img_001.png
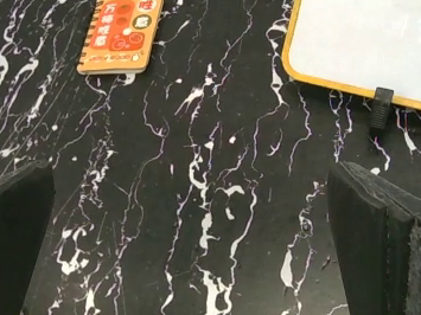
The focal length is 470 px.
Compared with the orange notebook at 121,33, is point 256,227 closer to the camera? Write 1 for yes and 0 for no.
1
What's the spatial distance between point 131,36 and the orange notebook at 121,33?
The direct distance between point 131,36 and the orange notebook at 121,33 works out to 1.3 cm.
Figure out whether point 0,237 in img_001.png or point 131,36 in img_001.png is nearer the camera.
For point 131,36 in img_001.png versus point 0,237 in img_001.png, closer to the camera is point 0,237 in img_001.png.
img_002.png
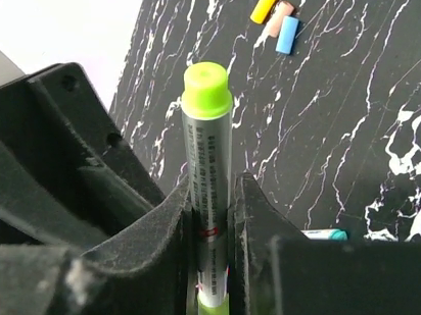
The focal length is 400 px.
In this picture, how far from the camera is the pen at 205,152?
The estimated depth of the pen at 205,152 from the camera is 9.3 cm.
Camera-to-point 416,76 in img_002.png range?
The range from the camera to point 416,76 in img_002.png is 23.1 cm.
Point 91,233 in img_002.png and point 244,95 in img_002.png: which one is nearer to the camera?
Measured from the camera, the closer of point 91,233 in img_002.png and point 244,95 in img_002.png is point 91,233 in img_002.png.
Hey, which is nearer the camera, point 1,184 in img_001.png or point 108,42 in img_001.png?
For point 1,184 in img_001.png versus point 108,42 in img_001.png, closer to the camera is point 1,184 in img_001.png.
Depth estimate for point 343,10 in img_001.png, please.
As far as I can tell, point 343,10 in img_001.png is 36.6 cm from the camera.
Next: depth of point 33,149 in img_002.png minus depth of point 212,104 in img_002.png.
Relative to the camera, point 33,149 in img_002.png is deeper than point 212,104 in img_002.png by 9.0 cm.
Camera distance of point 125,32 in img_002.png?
Point 125,32 in img_002.png has a depth from the camera of 72.1 cm.
